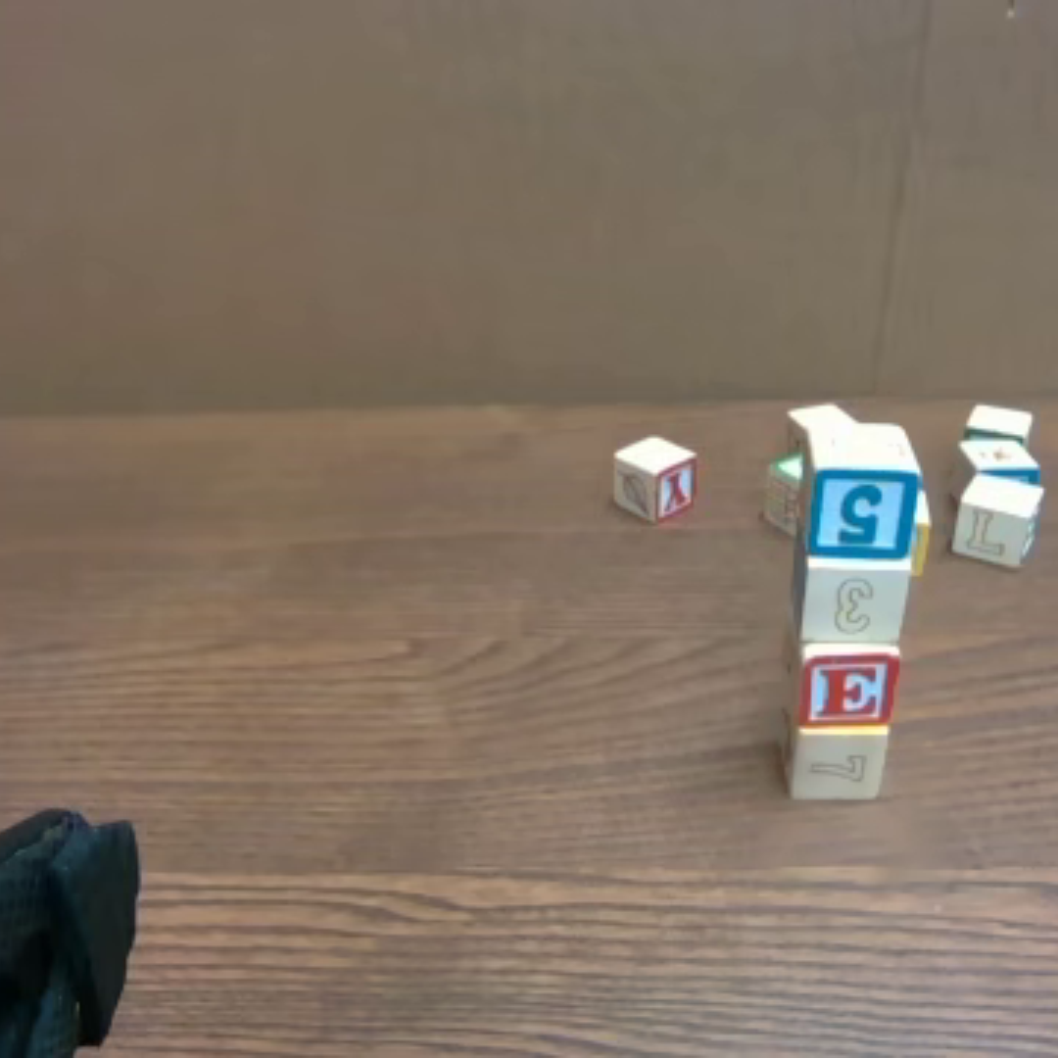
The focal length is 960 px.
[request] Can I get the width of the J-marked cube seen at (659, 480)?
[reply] The true width of the J-marked cube seen at (659, 480) is 40 millimetres.
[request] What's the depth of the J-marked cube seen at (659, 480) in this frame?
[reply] Relative to the camera, the J-marked cube seen at (659, 480) sits at a depth of 469 millimetres.
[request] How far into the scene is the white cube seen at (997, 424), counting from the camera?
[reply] The distance from the camera to the white cube seen at (997, 424) is 497 millimetres.
